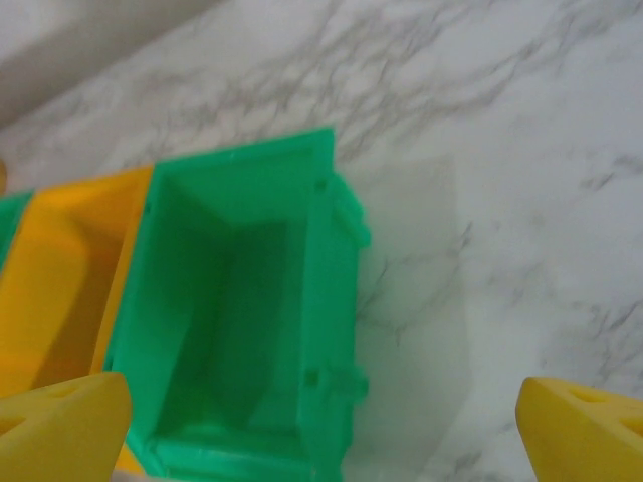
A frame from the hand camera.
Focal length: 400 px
Input: What's the z-distance of the surface at (x=113, y=398) from the camera in m?
Output: 0.087 metres
Input: How far is the surface at (x=503, y=132) to the surface at (x=424, y=153) in m?
Output: 0.050 metres
Input: Distance between the surface at (x=261, y=226) and the surface at (x=596, y=264) please
Measure in m.
Output: 0.208 metres
